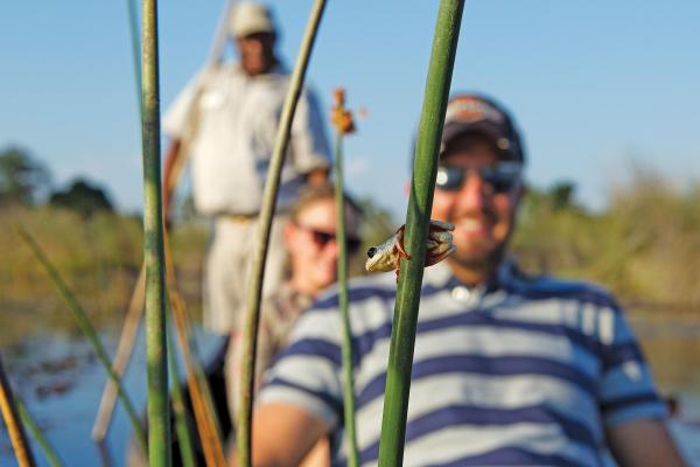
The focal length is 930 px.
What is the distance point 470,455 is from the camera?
3.75ft

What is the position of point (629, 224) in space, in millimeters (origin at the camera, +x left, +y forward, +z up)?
(-2875, 9539, 90)

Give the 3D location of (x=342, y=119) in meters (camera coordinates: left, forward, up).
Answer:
(0.00, 0.43, 0.05)

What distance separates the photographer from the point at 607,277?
9.38 m

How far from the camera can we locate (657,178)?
9.58 metres

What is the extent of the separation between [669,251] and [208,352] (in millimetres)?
6637

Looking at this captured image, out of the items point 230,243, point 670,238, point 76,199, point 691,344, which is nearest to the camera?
point 230,243

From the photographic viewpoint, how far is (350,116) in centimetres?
44

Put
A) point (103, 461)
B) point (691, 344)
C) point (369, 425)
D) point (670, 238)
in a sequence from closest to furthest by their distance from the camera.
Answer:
point (369, 425) → point (103, 461) → point (691, 344) → point (670, 238)

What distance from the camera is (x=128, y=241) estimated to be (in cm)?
755

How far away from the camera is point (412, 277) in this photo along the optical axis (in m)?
0.24

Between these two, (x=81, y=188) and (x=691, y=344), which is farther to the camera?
(x=691, y=344)

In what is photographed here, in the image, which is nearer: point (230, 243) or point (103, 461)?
point (103, 461)

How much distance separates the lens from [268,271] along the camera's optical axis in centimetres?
266

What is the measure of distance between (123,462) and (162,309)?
1.66m

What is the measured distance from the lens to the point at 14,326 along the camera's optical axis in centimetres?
662

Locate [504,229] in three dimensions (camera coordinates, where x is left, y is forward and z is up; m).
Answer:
(-0.23, 1.35, 0.01)

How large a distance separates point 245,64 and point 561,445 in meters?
1.89

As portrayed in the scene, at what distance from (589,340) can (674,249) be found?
815cm

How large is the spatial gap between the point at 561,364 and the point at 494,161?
32 cm

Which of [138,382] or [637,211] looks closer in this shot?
[138,382]

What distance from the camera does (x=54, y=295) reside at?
29.8ft

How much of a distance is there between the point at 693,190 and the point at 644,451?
8.55 metres
